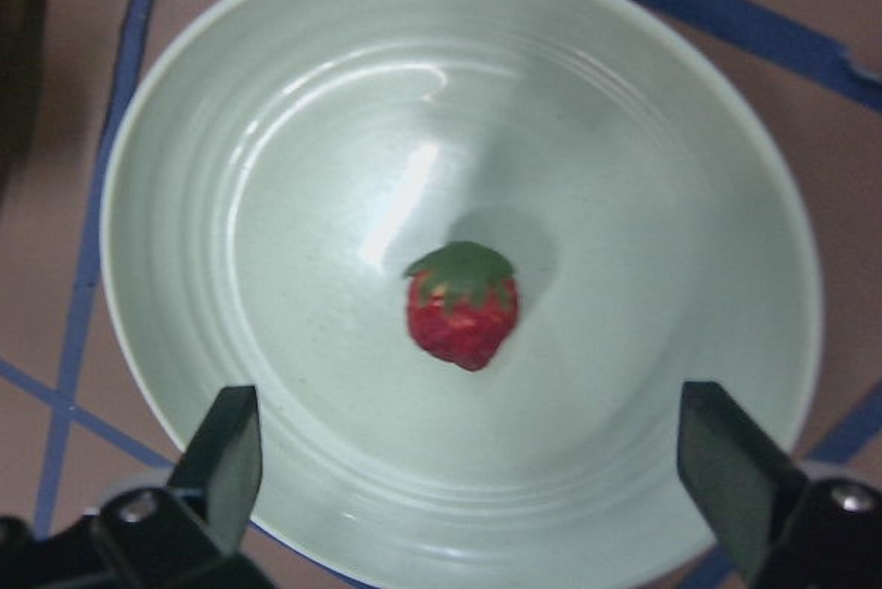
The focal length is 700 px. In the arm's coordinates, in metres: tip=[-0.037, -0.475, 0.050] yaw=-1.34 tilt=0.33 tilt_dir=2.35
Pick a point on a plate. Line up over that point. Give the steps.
Plate: at (377, 105)
Going straight down, the gripper lands at: (497, 325)
Offset right in the picture ~ -0.036 m
Offset up in the picture ~ 0.057 m
Picture right, in the arm's axes = (cos(yaw), sin(yaw)) = (cos(-1.34), sin(-1.34)) = (0.229, -0.973)
Picture up, in the arm's axes = (-sin(yaw), cos(yaw)) = (0.973, 0.229)
Move = offset right * picture right + offset up * picture up = -0.036 * (0.229, -0.973) + 0.057 * (0.973, 0.229) = (0.047, 0.048) m
Goal = tip + move = (-0.037, -0.475) + (0.047, 0.048) = (0.010, -0.427) m
Length of the move = sqrt(0.047**2 + 0.048**2) = 0.067 m
Lined up already (within 0.02 m)? 0.067 >= 0.02, so no
